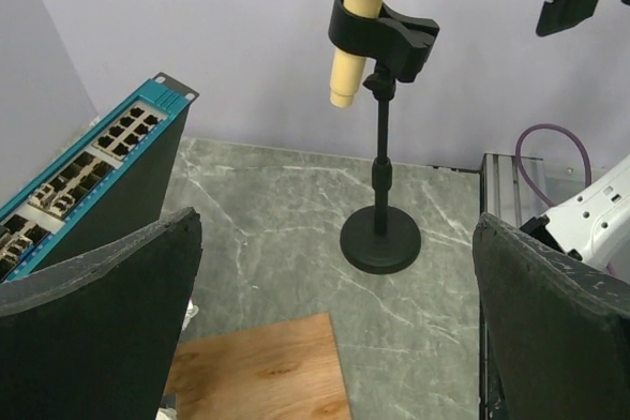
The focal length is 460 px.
Straight-line from the fingertips, is the wooden board located at [260, 372] at most 31 cm away?
Options: No | Yes

No

is the gripper left of the cream microphone located at [364, 1]?
Options: Yes | No

Yes

To get to the cream microphone located at [364, 1], what vertical direction in the photo does the wooden board located at [260, 372] need to move in?
Options: down | up

up

